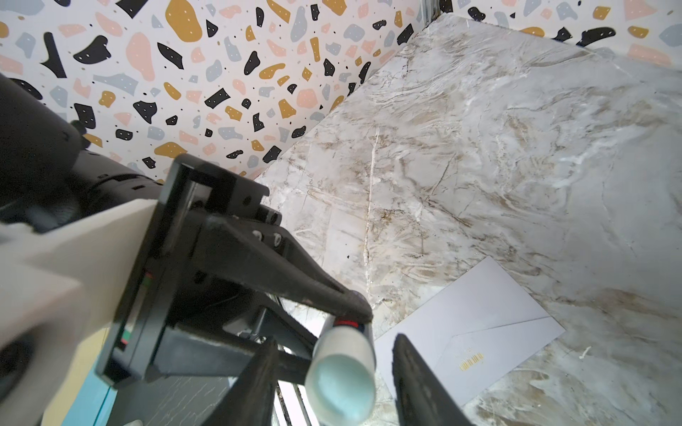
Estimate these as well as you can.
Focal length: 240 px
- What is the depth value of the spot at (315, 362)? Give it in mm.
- Close to 81 millimetres.
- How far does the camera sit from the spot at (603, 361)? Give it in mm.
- 263 millimetres from the camera.
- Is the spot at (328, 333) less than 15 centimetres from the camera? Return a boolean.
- true
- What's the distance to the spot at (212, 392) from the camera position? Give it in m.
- Roughly 0.422 metres.
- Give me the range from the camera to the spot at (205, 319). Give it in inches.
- About 4.2 inches from the camera.
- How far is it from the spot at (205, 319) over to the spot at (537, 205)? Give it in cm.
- roughly 43.6 centimetres
